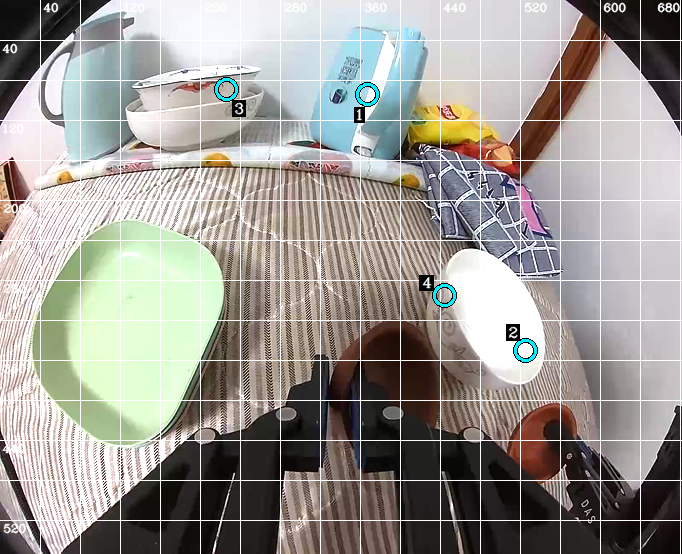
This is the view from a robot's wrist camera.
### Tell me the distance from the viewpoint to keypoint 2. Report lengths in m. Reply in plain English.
Roughly 0.186 m from the viewpoint.

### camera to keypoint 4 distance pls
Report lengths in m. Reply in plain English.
Close to 0.172 m.

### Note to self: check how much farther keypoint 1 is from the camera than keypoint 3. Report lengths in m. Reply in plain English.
Keypoint 1 is 0.041 m farther back.

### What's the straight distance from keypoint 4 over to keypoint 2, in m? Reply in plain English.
Best guess: 0.107 m.

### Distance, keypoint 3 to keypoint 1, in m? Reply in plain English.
My estimate is 0.171 m.

